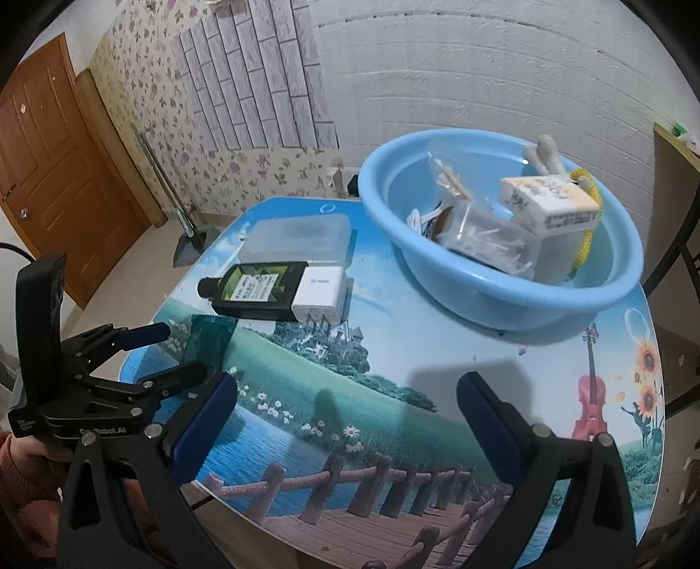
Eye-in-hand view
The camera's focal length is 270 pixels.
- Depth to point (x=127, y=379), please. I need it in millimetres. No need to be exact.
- ~220 mm
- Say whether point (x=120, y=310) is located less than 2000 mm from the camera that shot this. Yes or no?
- yes
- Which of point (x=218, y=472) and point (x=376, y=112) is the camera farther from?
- point (x=376, y=112)
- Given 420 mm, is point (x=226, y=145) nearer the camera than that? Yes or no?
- no
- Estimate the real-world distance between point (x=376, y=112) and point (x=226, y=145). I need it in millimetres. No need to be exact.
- ~659 mm
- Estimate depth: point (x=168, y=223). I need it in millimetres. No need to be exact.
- ~1608 mm
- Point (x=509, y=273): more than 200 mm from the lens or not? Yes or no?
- no
